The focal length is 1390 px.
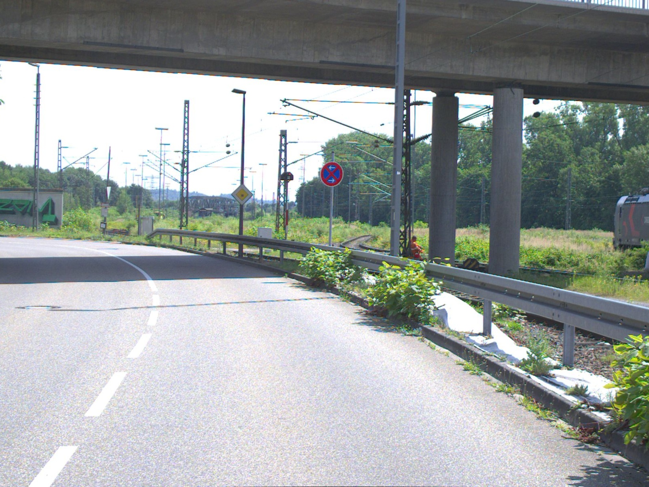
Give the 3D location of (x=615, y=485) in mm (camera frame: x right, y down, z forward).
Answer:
(1642, 1355, 7834)

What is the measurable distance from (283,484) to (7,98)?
163 feet

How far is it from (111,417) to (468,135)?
42948 millimetres

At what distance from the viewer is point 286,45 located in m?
40.7

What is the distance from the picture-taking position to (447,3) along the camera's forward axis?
39.7 metres

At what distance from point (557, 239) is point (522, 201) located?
69.5ft

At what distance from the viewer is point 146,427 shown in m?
10.00

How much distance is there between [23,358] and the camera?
1501 centimetres

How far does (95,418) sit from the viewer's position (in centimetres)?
1049

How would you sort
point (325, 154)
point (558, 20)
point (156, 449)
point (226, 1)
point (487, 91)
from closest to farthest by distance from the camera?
point (156, 449)
point (325, 154)
point (226, 1)
point (558, 20)
point (487, 91)

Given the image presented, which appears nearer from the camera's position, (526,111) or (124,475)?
(124,475)

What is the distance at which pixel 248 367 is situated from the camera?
1407 cm

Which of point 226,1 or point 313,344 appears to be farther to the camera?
point 226,1

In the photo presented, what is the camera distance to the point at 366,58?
4207 centimetres

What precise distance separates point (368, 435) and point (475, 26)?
3396 cm

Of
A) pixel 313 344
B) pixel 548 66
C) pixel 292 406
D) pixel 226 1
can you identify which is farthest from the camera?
pixel 548 66

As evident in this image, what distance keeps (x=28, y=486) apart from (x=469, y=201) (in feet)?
149

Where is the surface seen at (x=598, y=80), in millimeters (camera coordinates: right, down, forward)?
(9103, -5381, 46037)

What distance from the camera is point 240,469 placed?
837 cm

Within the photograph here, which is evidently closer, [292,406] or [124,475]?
[124,475]

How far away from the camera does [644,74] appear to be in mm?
46868

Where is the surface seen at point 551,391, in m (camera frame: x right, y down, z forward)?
(1.86, 1.20, 11.40)

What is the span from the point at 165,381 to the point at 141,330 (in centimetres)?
593
